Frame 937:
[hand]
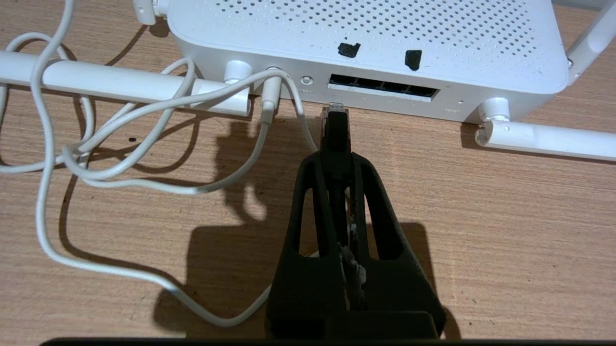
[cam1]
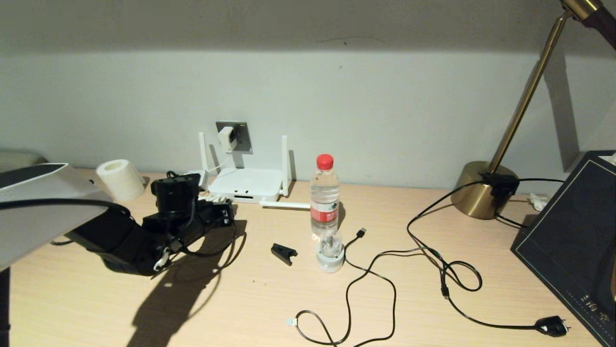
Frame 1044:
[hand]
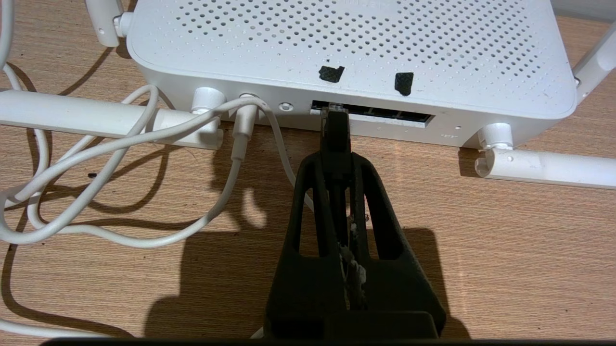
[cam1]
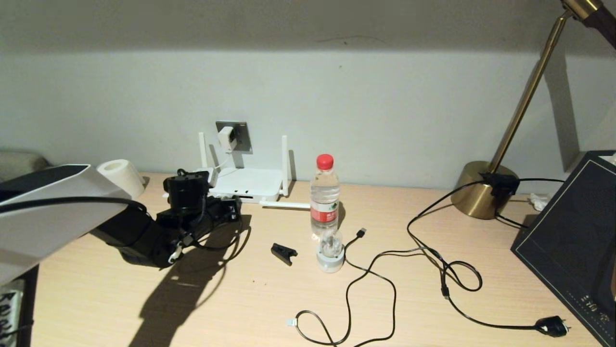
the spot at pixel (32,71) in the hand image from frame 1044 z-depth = 15.3 centimeters
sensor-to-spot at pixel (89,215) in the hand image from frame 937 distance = 14.0 centimeters
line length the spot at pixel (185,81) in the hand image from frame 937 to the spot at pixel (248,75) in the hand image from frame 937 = 2.9 centimeters
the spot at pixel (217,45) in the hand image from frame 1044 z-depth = 12.6 centimeters
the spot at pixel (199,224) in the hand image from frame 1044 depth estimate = 11.2 centimeters
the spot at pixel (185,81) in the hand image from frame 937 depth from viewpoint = 13.3 centimeters
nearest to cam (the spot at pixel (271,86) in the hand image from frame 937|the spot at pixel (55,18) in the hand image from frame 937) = the spot at pixel (271,86) in the hand image from frame 937
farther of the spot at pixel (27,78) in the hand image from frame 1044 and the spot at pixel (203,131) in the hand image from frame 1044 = the spot at pixel (27,78) in the hand image from frame 1044
